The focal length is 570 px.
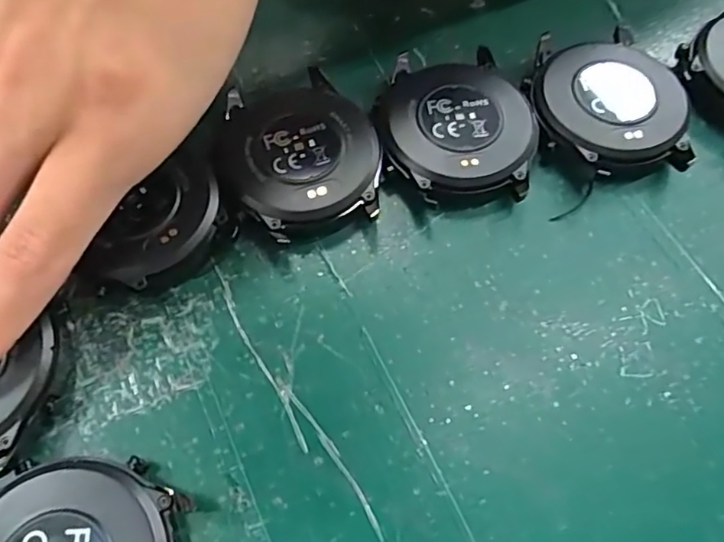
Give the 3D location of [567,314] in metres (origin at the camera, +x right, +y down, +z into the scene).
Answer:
(0.053, 0.011, 0.149)

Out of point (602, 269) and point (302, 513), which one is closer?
point (302, 513)

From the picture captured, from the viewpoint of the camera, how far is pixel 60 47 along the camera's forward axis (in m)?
0.112

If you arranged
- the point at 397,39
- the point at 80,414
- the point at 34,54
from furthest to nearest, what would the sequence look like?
the point at 397,39 > the point at 80,414 > the point at 34,54

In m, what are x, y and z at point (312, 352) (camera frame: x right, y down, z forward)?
(-0.013, 0.020, 0.143)

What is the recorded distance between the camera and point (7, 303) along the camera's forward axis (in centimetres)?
12.2

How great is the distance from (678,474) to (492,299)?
57mm

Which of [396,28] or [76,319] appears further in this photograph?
[396,28]

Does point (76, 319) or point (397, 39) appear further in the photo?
point (397, 39)

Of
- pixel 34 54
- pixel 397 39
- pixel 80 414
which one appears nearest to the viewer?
pixel 34 54

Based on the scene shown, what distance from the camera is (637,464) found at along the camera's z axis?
5.23 inches

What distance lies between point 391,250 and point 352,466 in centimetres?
5.7

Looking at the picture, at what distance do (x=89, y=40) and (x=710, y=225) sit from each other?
161 millimetres

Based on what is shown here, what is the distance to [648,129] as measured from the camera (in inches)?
6.35

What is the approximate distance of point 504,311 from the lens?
0.488 ft

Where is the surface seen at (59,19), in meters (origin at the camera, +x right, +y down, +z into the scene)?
(-0.060, -0.050, 0.110)

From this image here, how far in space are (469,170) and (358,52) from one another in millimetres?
61

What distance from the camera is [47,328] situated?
135mm

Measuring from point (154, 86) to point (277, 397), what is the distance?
76 millimetres

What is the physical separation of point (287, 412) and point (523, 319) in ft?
0.209

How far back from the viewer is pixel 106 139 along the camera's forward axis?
0.118 meters

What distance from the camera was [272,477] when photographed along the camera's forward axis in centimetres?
13.2

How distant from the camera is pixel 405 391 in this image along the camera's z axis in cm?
13.9
